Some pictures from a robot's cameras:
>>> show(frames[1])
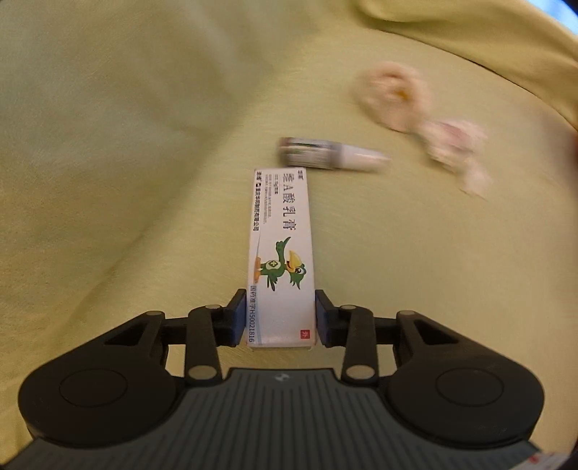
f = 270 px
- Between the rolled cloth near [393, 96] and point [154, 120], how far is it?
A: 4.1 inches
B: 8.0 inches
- B
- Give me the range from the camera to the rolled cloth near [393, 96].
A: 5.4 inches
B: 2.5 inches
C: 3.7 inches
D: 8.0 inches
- D
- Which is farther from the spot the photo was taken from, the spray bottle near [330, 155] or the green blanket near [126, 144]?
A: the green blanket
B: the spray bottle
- B
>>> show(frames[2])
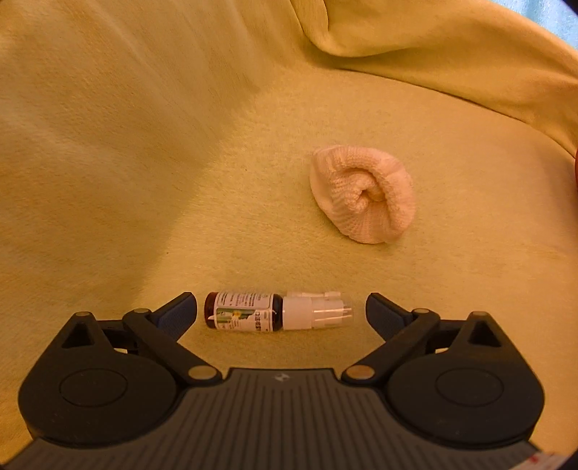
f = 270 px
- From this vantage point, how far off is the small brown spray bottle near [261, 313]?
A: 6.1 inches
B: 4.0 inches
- A
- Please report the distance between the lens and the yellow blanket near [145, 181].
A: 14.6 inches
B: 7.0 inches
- B
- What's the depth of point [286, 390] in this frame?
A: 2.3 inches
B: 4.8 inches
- A
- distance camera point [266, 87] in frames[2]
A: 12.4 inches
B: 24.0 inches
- A
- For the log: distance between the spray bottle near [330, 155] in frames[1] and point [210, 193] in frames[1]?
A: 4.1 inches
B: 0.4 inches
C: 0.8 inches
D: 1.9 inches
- A
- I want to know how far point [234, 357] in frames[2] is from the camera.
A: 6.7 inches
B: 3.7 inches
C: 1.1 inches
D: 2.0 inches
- A
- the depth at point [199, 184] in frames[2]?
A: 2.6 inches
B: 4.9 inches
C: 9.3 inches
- C
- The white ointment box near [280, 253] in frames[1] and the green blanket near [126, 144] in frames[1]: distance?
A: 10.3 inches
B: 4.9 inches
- B
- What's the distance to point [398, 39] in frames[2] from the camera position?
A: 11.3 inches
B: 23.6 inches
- A
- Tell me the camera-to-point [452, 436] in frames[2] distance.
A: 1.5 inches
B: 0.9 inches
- A
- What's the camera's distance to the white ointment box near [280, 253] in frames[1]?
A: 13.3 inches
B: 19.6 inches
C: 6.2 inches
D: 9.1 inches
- C
